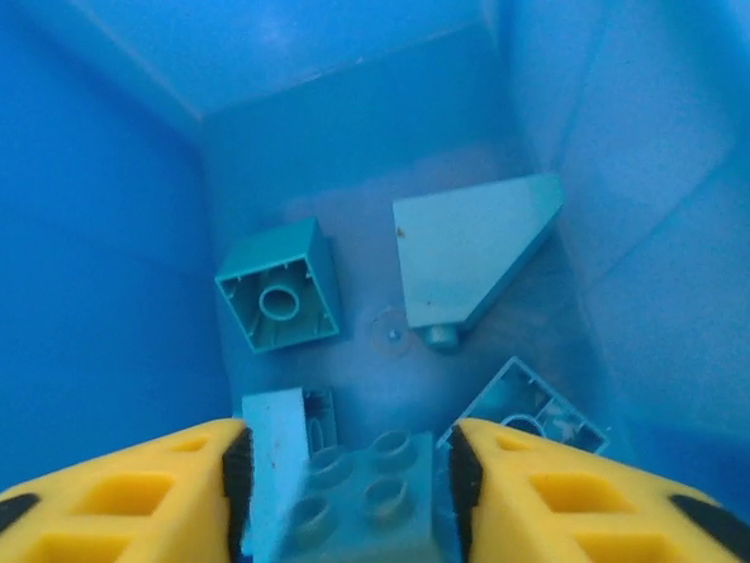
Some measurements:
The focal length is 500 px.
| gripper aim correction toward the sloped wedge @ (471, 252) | 3.4 cm to the right; 1.1 cm up |
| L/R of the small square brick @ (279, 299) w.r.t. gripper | left |
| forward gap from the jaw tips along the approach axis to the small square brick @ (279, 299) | 7.6 cm |
